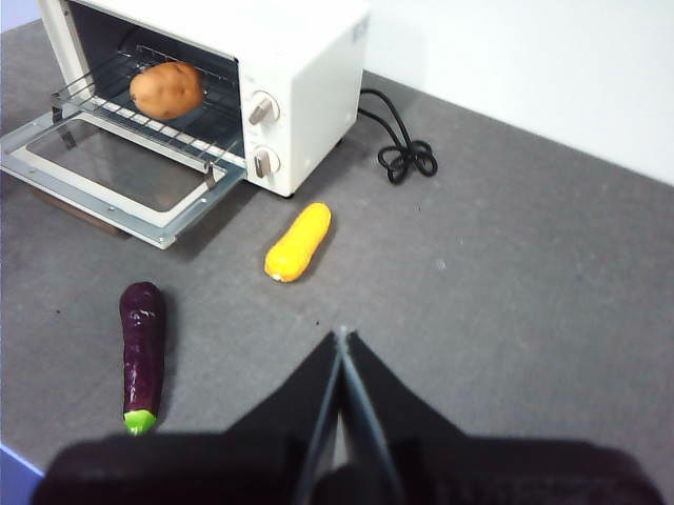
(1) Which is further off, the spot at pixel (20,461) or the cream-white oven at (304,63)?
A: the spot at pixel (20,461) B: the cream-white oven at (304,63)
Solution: B
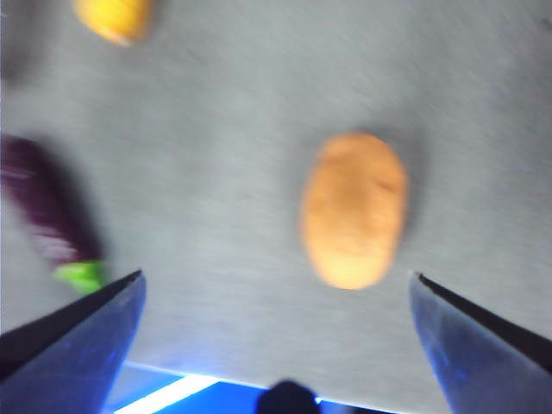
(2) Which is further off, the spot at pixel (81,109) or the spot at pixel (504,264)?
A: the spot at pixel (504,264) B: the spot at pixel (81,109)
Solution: B
